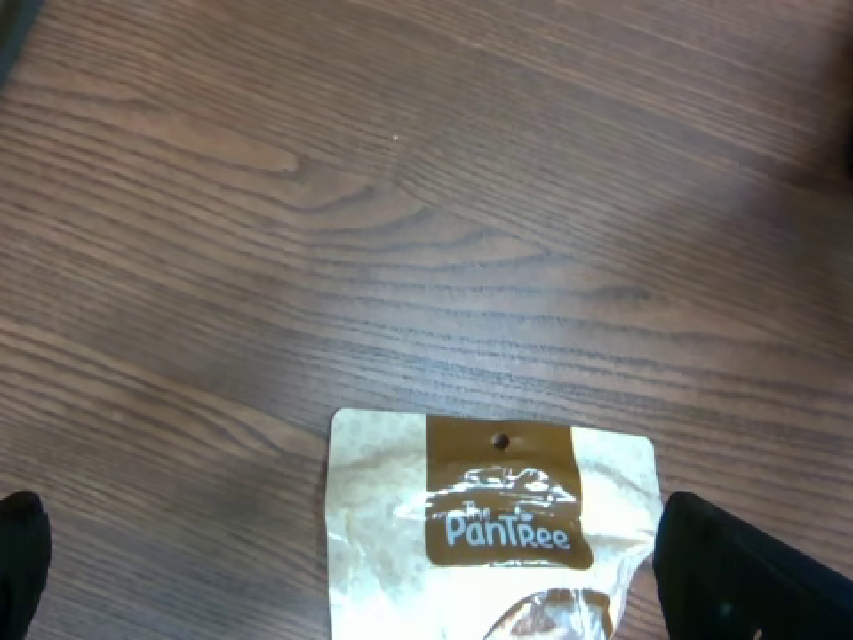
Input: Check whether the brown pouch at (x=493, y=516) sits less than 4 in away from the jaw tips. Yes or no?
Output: no
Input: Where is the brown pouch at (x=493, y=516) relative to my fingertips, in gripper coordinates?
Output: 2.6 in to the right, then 4.4 in down, then 4.5 in forward
